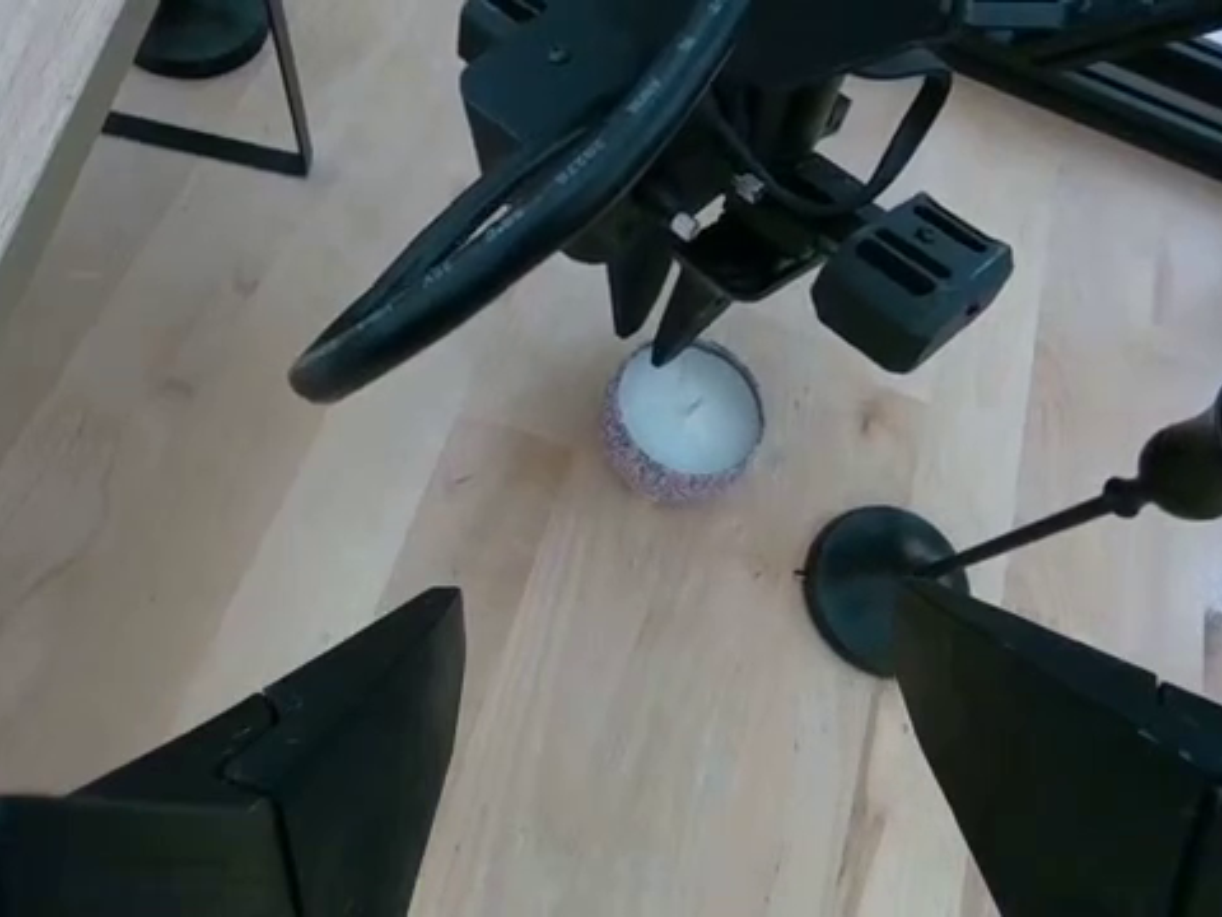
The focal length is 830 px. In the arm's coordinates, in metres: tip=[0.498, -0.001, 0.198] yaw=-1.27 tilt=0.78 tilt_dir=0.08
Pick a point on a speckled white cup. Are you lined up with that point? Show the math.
Speckled white cup: at (658, 482)
Spot straight below the gripper: (507, 739)
Offset right in the picture ~ 0.049 m
Offset up in the picture ~ 0.090 m
Picture right, in the arm's axes = (cos(yaw), sin(yaw)) = (cos(-1.27), sin(-1.27)) = (0.296, -0.955)
Picture up, in the arm's axes = (-sin(yaw), cos(yaw)) = (0.955, 0.296)
Move = offset right * picture right + offset up * picture up = 0.049 * (0.296, -0.955) + 0.090 * (0.955, 0.296) = (0.100, -0.020) m
New position = tip + move = (0.498, -0.001) + (0.100, -0.020) = (0.598, -0.021) m
Length of the move = sqrt(0.100**2 + (-0.020)**2) = 0.102 m
Lined up (within 0.02 m)? 0.102 >= 0.02, so no
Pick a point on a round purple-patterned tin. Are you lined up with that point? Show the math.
Round purple-patterned tin: at (681, 419)
Spot straight below the gripper: (507, 739)
Offset right in the picture ~ 0.056 m
Offset up in the picture ~ 0.112 m
Picture right, in the arm's axes = (cos(yaw), sin(yaw)) = (cos(-1.27), sin(-1.27)) = (0.296, -0.955)
Picture up, in the arm's axes = (-sin(yaw), cos(yaw)) = (0.955, 0.296)
Move = offset right * picture right + offset up * picture up = 0.056 * (0.296, -0.955) + 0.112 * (0.955, 0.296) = (0.124, -0.020) m
New position = tip + move = (0.498, -0.001) + (0.124, -0.020) = (0.622, -0.021) m
Length of the move = sqrt(0.124**2 + (-0.020)**2) = 0.126 m
Lined up (within 0.02 m)? 0.126 >= 0.02, so no
